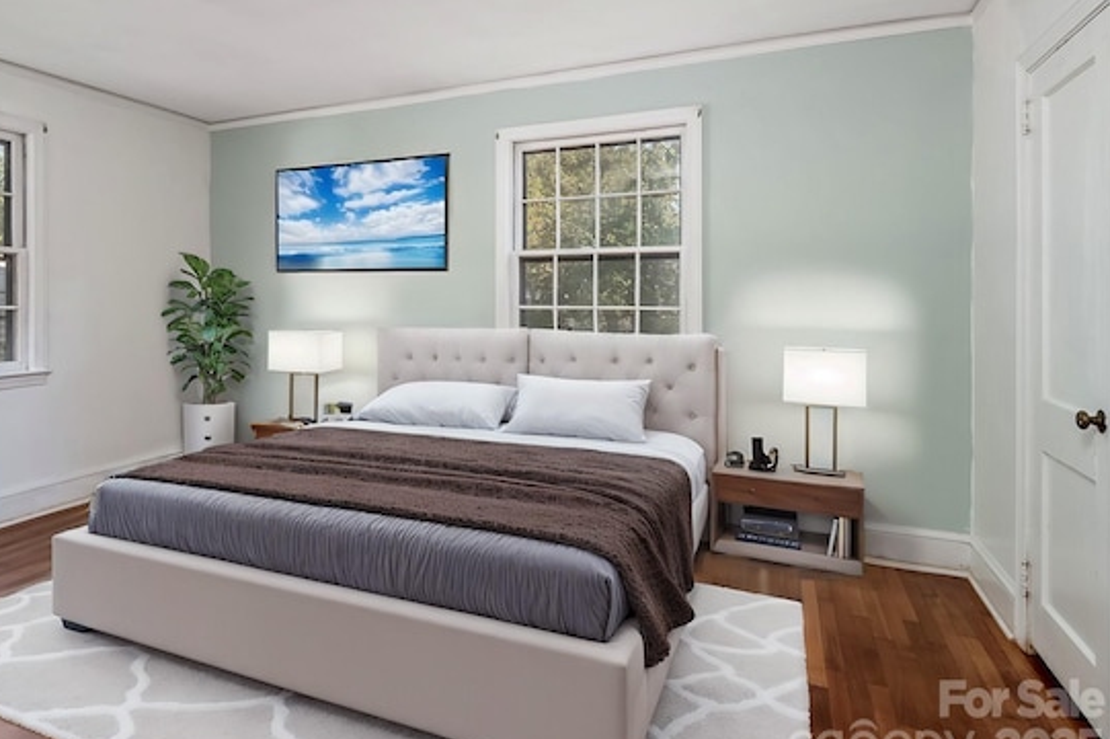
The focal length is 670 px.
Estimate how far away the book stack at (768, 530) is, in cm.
336.9
